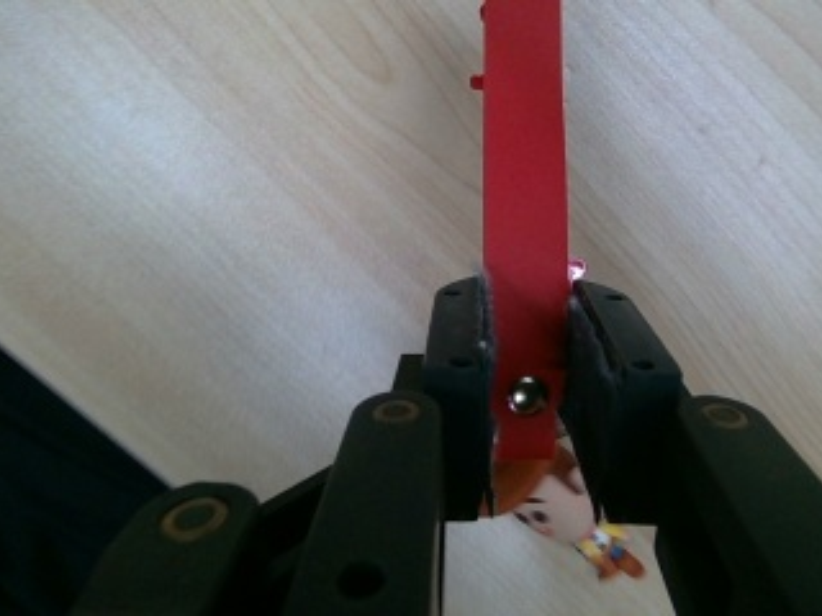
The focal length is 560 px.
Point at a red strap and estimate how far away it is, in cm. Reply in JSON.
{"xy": [522, 57], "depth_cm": 9.8}
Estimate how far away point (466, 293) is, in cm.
9.8
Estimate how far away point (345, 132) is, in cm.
15.6
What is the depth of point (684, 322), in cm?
17.1
